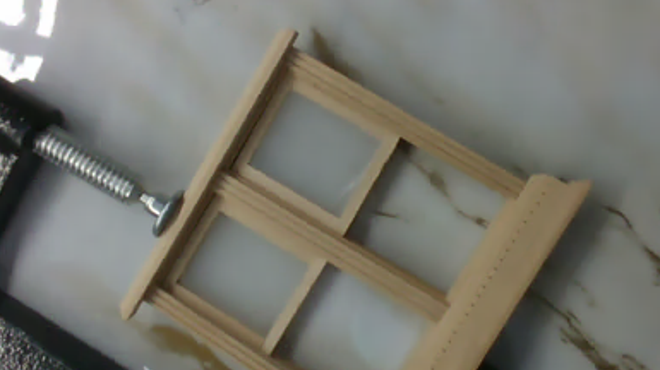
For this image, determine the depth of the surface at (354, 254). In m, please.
~0.340 m

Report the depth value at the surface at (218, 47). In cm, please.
~35.7 cm

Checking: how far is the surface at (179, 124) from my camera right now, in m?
~0.360 m

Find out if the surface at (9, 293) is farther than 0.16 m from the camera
yes

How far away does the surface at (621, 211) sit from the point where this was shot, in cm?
~33.8 cm

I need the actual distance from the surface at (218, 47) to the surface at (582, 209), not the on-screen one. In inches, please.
~7.0 in

